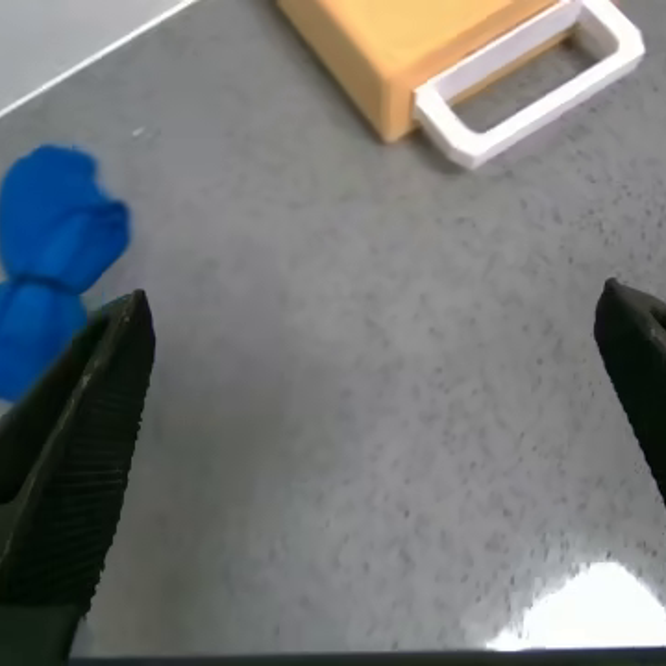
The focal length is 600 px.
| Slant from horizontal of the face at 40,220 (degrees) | 24 |
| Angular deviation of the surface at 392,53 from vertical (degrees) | 78 |
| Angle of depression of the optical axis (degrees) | 73 |
